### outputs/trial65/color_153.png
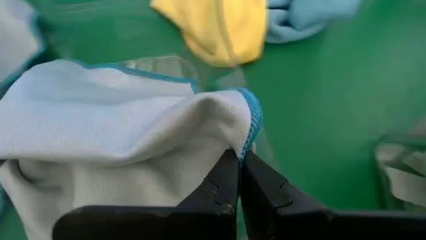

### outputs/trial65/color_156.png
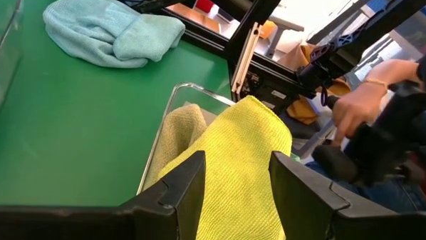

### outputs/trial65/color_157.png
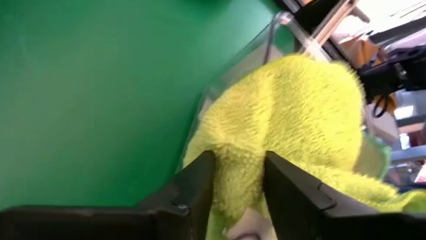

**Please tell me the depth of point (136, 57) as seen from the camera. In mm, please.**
203

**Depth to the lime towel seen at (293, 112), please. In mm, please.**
120

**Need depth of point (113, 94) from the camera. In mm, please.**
180

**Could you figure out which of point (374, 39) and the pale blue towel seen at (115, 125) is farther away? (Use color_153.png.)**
point (374, 39)

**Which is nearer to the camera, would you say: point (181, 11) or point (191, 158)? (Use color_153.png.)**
point (191, 158)

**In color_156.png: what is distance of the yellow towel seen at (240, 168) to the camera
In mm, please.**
175

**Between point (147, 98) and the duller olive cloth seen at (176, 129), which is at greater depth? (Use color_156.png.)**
point (147, 98)

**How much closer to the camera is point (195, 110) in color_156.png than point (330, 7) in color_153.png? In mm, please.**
41

